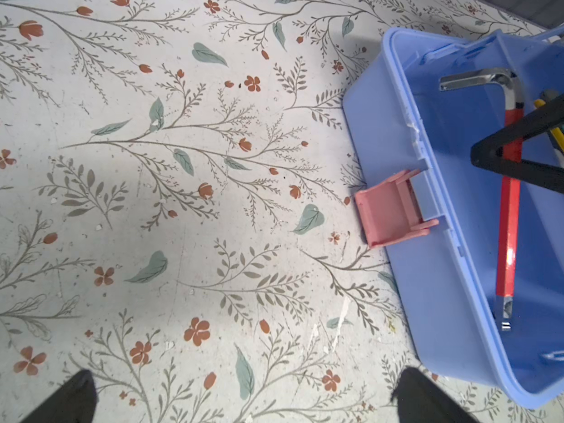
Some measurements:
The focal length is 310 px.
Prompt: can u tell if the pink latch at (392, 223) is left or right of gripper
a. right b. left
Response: a

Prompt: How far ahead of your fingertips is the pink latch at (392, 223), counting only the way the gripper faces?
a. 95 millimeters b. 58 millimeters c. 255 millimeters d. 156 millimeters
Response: d

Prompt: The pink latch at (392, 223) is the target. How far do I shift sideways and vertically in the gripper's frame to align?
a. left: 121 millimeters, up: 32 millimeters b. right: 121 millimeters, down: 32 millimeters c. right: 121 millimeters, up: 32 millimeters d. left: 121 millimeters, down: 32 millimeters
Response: b

